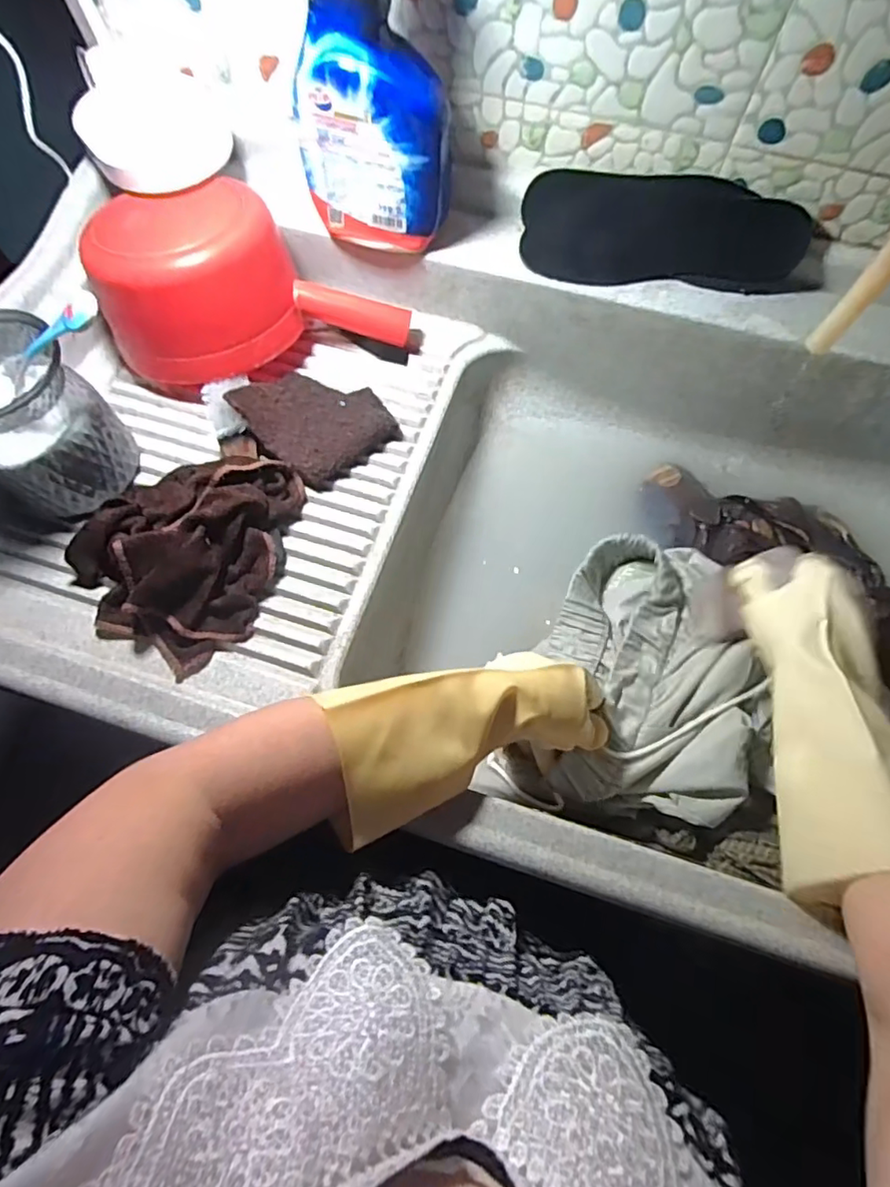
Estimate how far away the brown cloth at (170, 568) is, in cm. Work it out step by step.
Opposite edges: (94, 627), (306, 488)
Real span ≈ 20.1 cm
Span in the image = √((306 - 94)² + (627 - 488)²) = 254 px
Focal length ≈ 580 px
Distance from the camera = focal length × real span / span in the image = 580 × 20.1 / 254 = 45.9 cm
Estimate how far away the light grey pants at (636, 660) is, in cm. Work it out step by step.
Opposite edges: (624, 534), (624, 816)
Real span ≈ 25.7 cm
Span in the image = 816 - 534 = 282 px
Distance from the camera = focal length × real span / span in the image = 580 × 25.7 / 282 = 52.9 cm
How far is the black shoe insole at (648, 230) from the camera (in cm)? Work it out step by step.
Opposite edges: (520, 219), (814, 233)
Real span ≈ 26.2 cm
Span in the image = √((814 - 520)² + (233 - 219)²) = 294 px
Distance from the camera = focal length × real span / span in the image = 580 × 26.2 / 294 = 51.7 cm
